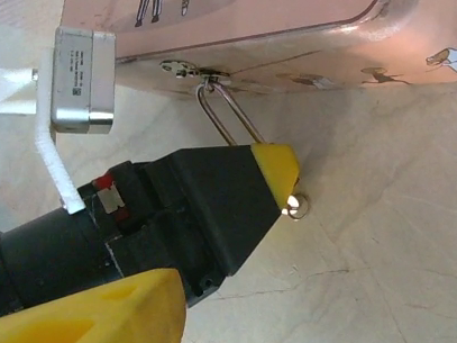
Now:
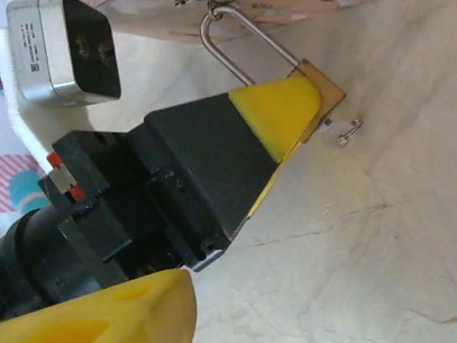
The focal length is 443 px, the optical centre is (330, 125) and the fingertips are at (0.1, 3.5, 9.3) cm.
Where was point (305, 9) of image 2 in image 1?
[287, 87]
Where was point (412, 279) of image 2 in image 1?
[368, 337]
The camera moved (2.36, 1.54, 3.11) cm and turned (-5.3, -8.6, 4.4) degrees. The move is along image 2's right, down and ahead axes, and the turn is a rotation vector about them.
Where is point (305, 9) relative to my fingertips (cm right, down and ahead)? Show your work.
Match in image 1: (287, 87)
Lens distortion: small
With the camera's turn undone = (287, 87) rotated by (5.3, 8.6, -4.4) degrees = (349, 46)
Shift in x = 349 - 305 = 44 px
Pixels from centre = 349 - 330 = 19 px
Depth = (focal length * move right - pixels from centre * move ahead) / shift = (443 * 2.36 - 19 * 3.11) / 44 = (1045.48 - 59.09) / 44 = 986.39 / 44 = 22.4 cm
Right of the camera = (x - centre x) * depth / focal length = (305 - 330) * 22.4 / 443 = -1.3 cm
Down from the camera = (y - centre y) * depth / focal length = (9 - 125) * 22.4 / 443 = -5.9 cm
Offset = (right, down, depth) - fingertips = (-1.3, -5.9, 22.4) - (0.1, 3.5, 9.3) = (-1.4, -9.4, 13.1) cm
Between the fingers? no
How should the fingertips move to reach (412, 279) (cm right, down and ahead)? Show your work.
Match in image 1: (368, 337)
Lens distortion: small
With the camera's turn undone = (368, 337) rotated by (5.3, 8.6, -4.4) degrees = (448, 288)
Shift in x = 448 - 412 = 36 px
Pixels from centre = 448 - 330 = 118 px
Depth = (focal length * move right - pixels from centre * move ahead) / shift = (443 * 2.36 - 118 * 3.11) / 36 = (1045.48 - 366.98) / 36 = 678.5 / 36 = 18.8 cm
Right of the camera = (x - centre x) * depth / focal length = (412 - 330) * 18.8 / 443 = 3.5 cm
Down from the camera = (y - centre y) * depth / focal length = (279 - 125) * 18.8 / 443 = 6.5 cm
Offset = (right, down, depth) - fingertips = (3.5, 6.5, 18.8) - (0.1, 3.5, 9.3) = (3.4, 3.0, 9.5) cm
Between the fingers? no
